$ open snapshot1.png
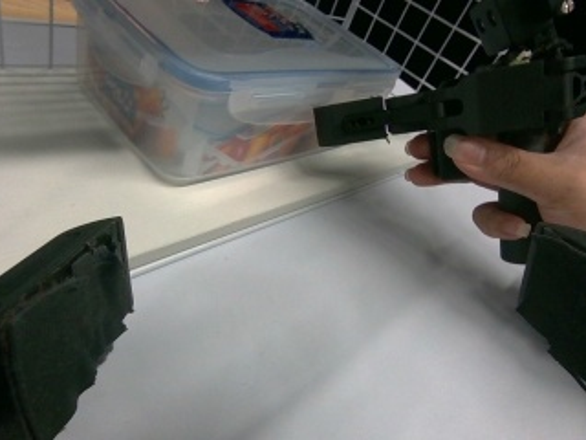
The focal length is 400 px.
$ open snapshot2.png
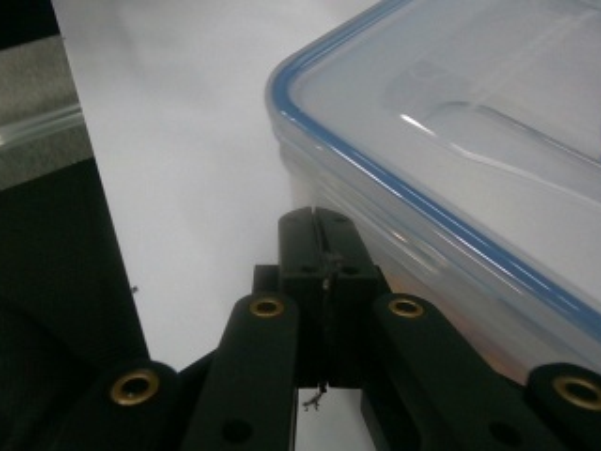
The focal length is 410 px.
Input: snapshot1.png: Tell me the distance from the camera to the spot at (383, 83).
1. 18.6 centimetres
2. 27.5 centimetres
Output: 2
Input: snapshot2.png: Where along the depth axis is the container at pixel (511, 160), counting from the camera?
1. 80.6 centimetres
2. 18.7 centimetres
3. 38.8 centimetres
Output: 2
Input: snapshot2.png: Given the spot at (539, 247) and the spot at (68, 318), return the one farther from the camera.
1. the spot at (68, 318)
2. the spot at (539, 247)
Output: 1
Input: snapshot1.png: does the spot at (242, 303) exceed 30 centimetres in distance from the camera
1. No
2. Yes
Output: 1
